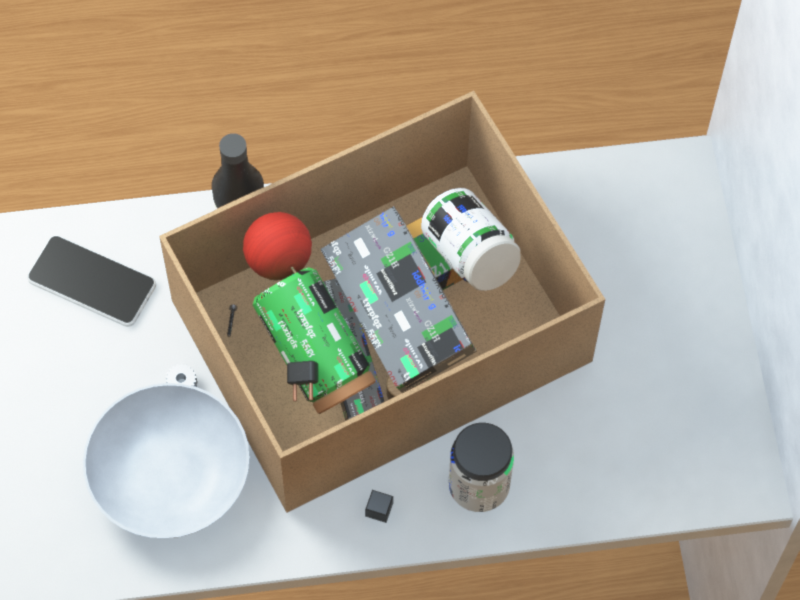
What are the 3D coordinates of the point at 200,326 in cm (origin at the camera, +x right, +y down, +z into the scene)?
(-22.3, 3.0, 253.4)

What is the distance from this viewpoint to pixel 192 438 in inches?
102.09

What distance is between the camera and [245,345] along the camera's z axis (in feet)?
8.680

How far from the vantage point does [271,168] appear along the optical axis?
3.587m

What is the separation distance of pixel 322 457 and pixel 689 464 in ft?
1.421

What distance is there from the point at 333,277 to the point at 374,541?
1.090 ft

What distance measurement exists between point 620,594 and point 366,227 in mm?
956

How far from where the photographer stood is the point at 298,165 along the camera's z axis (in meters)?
3.590

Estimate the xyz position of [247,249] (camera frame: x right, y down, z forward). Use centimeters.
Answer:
(-17.1, -5.7, 254.1)

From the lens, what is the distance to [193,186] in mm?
3572

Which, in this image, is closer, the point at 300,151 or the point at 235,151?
the point at 235,151

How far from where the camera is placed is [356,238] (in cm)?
256.4

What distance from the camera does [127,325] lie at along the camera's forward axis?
265.3 cm

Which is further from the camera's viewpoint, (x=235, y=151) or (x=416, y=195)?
(x=416, y=195)

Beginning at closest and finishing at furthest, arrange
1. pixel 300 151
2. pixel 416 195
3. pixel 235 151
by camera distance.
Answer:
pixel 235 151 → pixel 416 195 → pixel 300 151

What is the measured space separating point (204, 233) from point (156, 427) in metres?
0.232

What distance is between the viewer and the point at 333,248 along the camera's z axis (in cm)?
256.7
